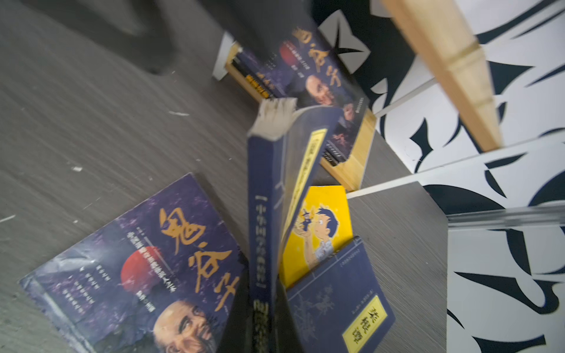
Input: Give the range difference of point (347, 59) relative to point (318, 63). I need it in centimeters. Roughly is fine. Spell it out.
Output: Fourteen centimetres
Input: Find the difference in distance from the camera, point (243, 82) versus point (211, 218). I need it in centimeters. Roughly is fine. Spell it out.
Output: Six centimetres
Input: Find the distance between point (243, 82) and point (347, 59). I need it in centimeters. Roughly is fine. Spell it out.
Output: Thirty-one centimetres
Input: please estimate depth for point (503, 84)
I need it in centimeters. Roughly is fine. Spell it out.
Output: Thirty-seven centimetres
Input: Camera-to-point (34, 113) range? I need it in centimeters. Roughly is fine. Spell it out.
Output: Nineteen centimetres
